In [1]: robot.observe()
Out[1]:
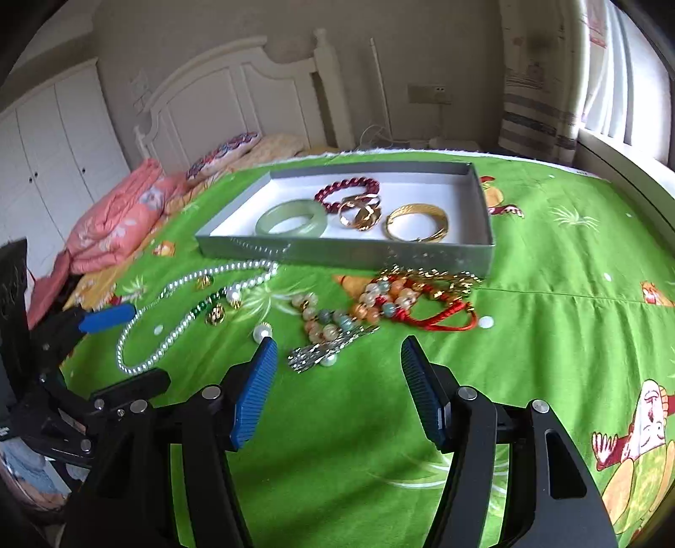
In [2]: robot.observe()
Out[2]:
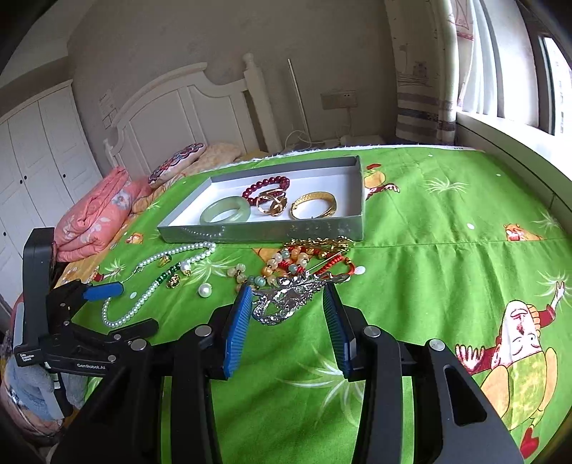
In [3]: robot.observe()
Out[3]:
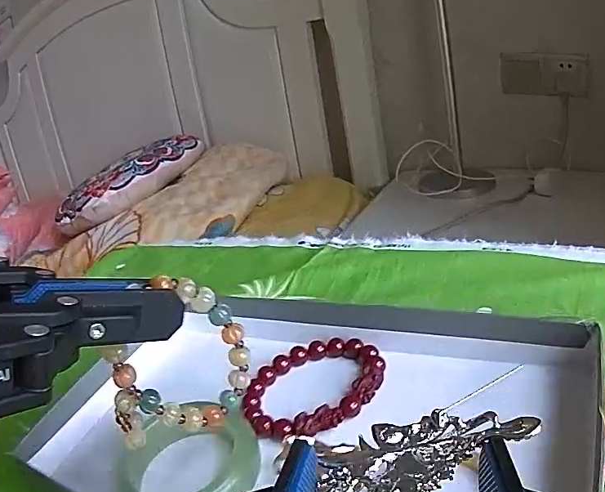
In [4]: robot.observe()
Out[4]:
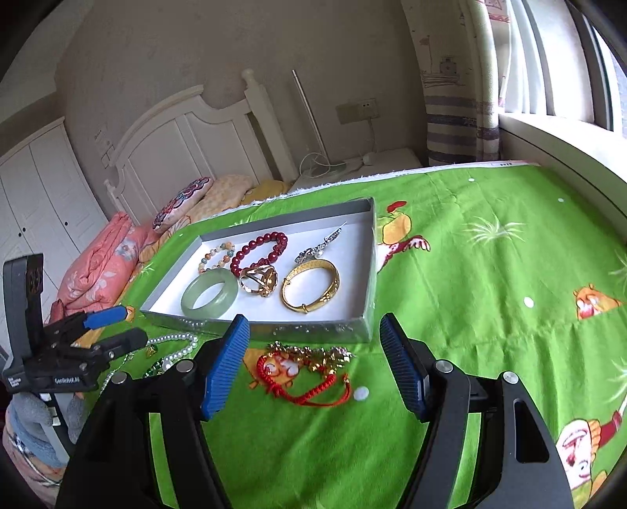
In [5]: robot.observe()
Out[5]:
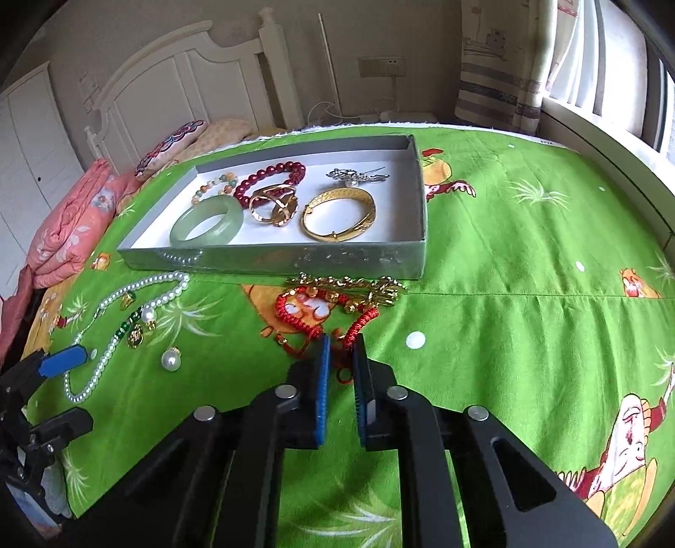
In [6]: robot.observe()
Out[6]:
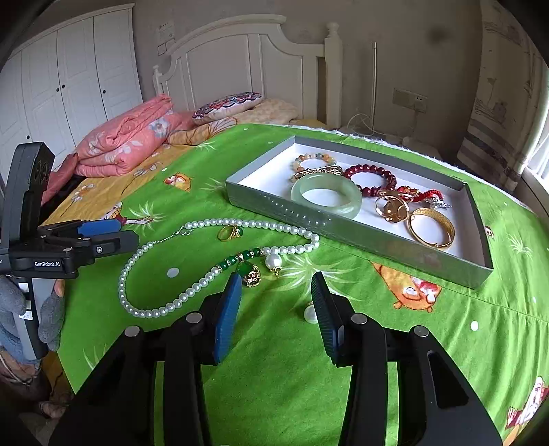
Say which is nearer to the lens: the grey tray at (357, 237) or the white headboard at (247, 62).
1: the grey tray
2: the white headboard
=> 1
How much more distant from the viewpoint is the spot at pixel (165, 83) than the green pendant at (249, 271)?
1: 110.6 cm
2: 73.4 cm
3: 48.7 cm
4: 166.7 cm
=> 1
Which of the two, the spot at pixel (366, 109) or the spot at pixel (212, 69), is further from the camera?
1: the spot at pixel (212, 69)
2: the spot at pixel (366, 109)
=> 1
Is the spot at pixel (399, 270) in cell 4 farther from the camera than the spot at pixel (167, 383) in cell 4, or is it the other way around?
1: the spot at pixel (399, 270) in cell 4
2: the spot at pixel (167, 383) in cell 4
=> 1
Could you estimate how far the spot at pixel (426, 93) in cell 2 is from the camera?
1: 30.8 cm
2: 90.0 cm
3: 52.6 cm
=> 3
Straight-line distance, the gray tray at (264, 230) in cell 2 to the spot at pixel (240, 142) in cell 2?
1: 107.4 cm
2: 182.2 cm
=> 1
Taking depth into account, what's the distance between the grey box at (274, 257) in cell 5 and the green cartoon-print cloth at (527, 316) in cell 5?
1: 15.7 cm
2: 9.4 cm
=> 1
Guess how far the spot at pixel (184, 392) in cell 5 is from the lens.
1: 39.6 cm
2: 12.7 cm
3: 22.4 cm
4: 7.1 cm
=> 2
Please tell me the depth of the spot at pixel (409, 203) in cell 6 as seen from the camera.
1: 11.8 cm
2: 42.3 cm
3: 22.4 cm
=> 3
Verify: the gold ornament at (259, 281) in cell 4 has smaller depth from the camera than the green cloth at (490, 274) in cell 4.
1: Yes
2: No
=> 2
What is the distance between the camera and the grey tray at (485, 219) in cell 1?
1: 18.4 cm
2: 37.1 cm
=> 1
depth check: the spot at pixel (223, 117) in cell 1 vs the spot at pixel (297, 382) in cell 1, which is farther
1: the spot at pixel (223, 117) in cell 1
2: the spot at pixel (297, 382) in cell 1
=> 1
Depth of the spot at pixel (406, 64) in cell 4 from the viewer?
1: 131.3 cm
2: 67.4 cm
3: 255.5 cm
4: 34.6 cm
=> 2
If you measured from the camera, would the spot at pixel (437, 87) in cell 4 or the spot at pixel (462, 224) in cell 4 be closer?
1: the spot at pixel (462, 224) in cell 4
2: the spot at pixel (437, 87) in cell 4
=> 1
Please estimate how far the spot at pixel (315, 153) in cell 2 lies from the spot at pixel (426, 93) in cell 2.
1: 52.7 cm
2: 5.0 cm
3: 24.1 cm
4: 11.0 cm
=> 1
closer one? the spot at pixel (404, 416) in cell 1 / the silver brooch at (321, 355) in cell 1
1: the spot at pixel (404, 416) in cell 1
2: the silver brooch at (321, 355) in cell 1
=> 1
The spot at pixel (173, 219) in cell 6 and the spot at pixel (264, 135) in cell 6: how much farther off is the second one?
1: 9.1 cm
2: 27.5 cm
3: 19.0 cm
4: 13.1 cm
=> 3
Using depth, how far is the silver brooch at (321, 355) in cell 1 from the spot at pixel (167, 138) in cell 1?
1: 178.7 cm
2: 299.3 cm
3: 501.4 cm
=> 1
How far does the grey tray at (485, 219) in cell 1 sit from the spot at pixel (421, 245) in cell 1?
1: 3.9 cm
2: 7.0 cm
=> 2
